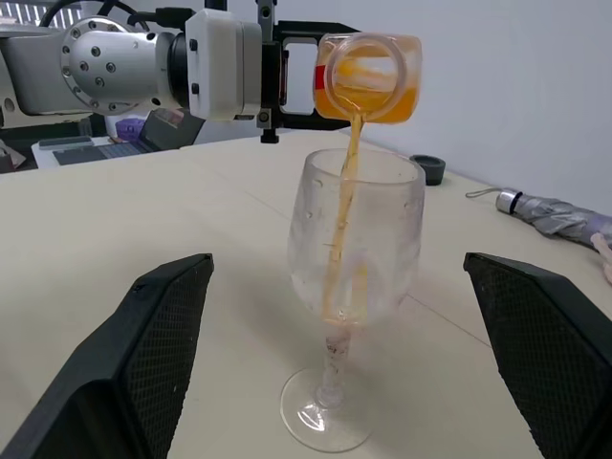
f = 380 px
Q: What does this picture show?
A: A robot arm tips a small clear container so that orange liquid pours into a stemmed glass on a pale table, with two dark gripper fingers in the foreground.
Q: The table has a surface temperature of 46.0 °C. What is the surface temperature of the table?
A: 46.0 °C
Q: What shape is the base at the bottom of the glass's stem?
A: Round, like a flat disc
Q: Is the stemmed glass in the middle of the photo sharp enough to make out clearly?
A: Yes, the glass is reasonably sharp and clearly visible.
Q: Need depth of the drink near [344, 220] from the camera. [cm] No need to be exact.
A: Depth: 18 centimeters.
